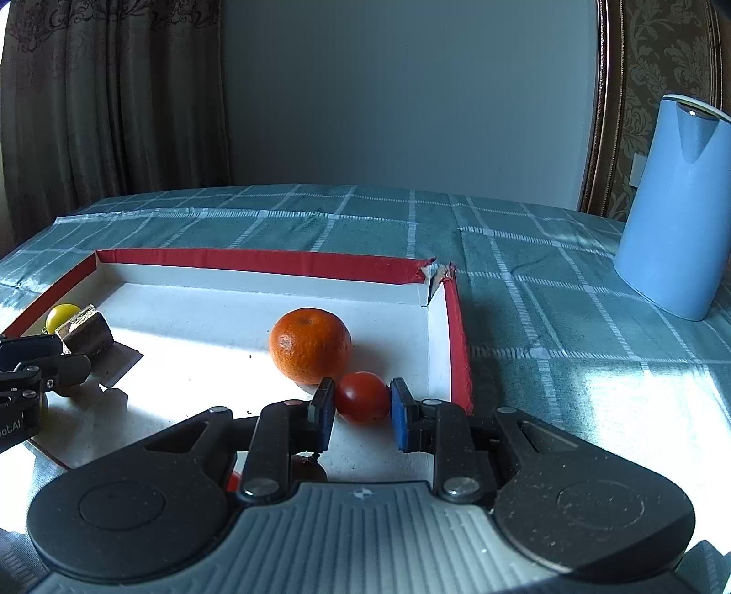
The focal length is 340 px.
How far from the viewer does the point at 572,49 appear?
1.900ft

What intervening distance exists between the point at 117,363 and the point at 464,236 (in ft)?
1.138

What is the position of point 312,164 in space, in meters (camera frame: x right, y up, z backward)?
(-0.169, 0.481, -1.087)

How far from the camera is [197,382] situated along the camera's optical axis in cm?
18.1

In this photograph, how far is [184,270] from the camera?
0.836 ft

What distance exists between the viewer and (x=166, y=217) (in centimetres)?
41.5

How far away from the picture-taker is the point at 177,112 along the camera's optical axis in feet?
3.006

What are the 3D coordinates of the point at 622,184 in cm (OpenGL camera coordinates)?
(66.2, 30.7, -64.2)

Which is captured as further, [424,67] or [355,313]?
[424,67]

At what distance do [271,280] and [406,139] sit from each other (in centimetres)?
85.4

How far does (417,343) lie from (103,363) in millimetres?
214

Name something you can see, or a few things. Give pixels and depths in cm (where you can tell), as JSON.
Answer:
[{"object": "red cherry tomato", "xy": [363, 396], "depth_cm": 13.2}, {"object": "blue jug", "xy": [672, 206]}, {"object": "checked cloth", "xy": [548, 297], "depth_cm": 26.2}, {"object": "mandarin", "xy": [309, 345], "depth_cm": 16.8}, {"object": "red-rimmed tray", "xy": [274, 263], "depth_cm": 24.4}]

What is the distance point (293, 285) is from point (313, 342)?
8.9cm

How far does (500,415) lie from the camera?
8.7 cm

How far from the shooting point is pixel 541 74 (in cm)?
66.3

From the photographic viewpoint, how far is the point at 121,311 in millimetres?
231

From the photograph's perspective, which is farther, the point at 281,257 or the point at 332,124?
the point at 332,124

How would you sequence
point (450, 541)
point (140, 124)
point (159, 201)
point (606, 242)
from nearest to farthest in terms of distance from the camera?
point (450, 541), point (606, 242), point (159, 201), point (140, 124)
